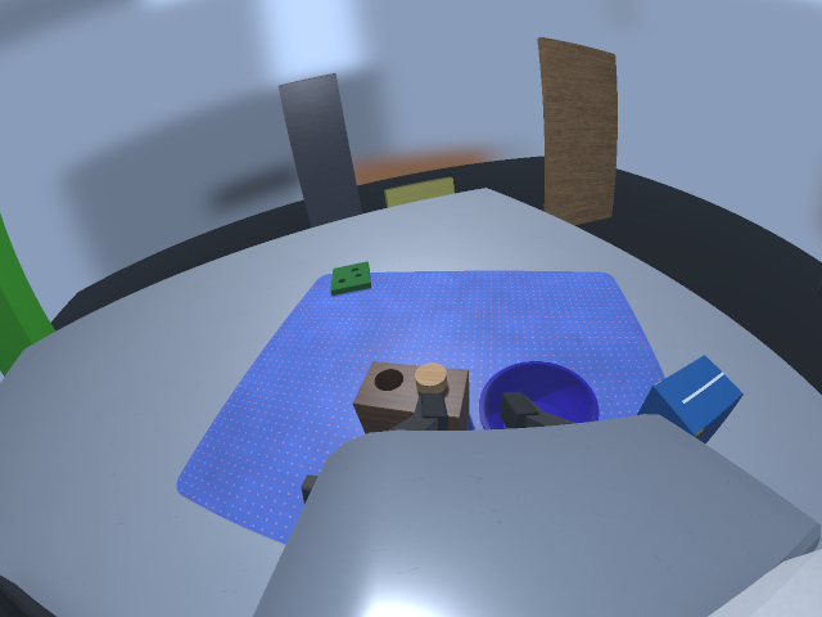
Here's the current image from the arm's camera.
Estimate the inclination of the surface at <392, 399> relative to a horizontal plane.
about 0 deg
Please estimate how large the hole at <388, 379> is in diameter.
about 2.0 cm
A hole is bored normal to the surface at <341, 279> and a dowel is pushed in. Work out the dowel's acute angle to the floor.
about 90 deg
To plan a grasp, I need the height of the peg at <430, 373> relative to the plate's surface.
about 0.9 cm
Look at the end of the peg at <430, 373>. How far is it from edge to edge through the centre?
about 2.0 cm
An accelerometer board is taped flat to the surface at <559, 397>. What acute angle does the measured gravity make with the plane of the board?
about 44 deg
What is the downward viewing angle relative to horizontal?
about 34 deg
